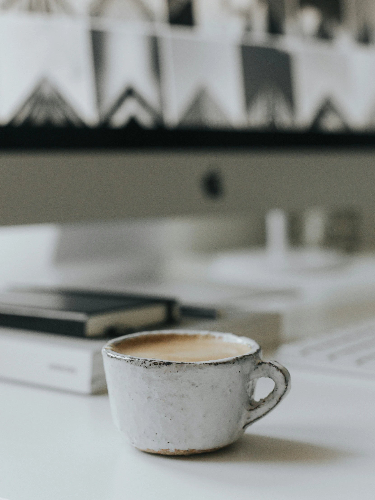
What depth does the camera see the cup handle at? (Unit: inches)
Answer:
20.1
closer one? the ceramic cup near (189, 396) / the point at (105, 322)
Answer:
ceramic cup near (189, 396)
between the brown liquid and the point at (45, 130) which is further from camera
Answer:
point at (45, 130)
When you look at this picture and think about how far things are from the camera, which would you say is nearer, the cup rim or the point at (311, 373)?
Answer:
cup rim
